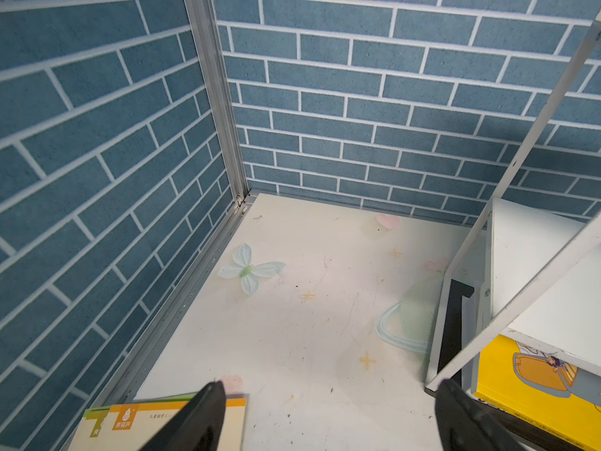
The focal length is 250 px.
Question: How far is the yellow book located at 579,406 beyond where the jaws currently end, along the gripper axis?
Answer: 3.7 inches

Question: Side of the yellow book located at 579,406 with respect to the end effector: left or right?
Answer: right

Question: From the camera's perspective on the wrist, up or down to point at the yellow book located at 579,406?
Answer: down

